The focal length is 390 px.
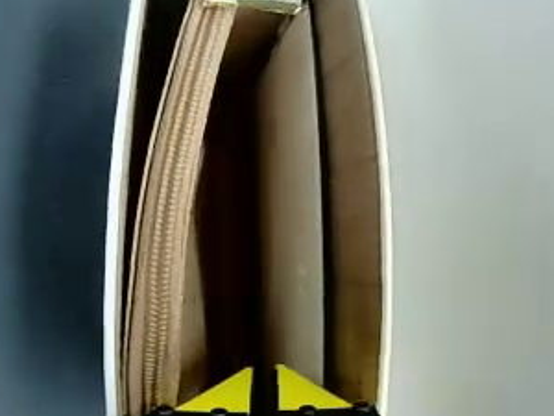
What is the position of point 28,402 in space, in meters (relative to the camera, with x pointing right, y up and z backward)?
(-0.110, -0.086, -0.133)

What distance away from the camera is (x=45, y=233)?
0.149 metres

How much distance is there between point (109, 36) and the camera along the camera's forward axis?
17.3 centimetres

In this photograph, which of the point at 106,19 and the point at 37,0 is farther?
the point at 106,19

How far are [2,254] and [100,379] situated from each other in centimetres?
7.7

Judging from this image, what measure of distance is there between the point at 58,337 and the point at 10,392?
0.118 ft

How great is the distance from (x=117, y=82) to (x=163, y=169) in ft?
0.382

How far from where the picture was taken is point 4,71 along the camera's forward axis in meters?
0.132

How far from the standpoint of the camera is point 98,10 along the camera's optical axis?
0.167 metres

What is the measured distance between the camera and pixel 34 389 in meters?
0.136

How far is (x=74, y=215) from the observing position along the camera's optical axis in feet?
0.525

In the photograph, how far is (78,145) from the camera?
0.162 meters

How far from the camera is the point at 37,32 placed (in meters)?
0.143

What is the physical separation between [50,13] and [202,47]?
0.378 ft

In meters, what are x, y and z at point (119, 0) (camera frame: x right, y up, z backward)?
(-0.083, 0.112, -0.176)

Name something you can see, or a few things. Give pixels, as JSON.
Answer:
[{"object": "zipped pocket", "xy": [168, 189]}]
